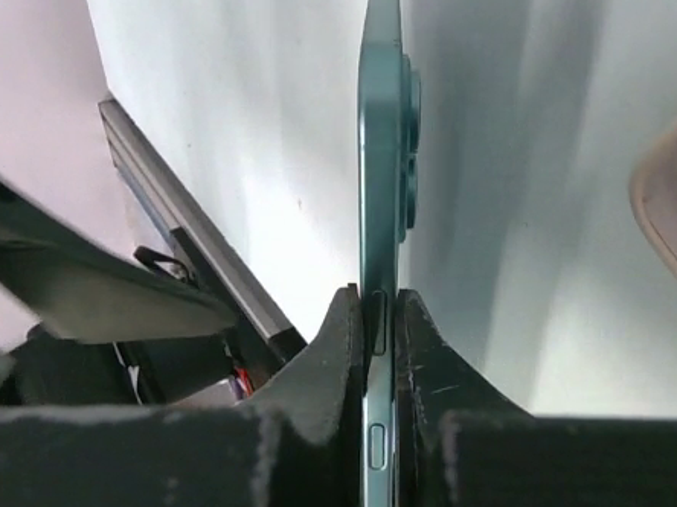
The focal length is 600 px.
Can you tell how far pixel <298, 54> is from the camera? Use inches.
9.0
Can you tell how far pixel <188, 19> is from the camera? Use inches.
12.6
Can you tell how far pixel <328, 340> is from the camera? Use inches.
4.2
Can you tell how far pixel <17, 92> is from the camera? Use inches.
22.7
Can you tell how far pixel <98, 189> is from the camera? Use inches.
26.9
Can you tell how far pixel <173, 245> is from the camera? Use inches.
19.8
